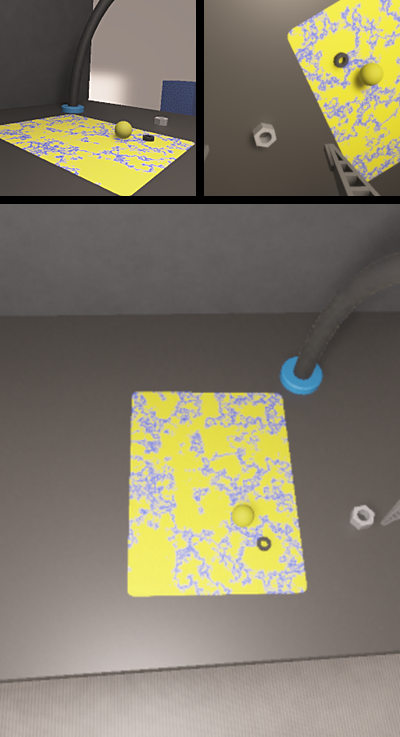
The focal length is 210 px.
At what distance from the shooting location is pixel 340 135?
476mm

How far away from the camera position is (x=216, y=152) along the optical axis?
38.7 centimetres

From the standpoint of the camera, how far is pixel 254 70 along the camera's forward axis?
358 mm

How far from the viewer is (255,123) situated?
39.4 cm

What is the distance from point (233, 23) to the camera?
322mm

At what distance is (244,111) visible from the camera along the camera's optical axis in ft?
1.240

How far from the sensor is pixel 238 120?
381 millimetres

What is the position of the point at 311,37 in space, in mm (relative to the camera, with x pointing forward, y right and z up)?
(373, 14, 102)

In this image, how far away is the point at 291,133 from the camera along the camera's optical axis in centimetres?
43.0

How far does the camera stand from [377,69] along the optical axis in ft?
1.307
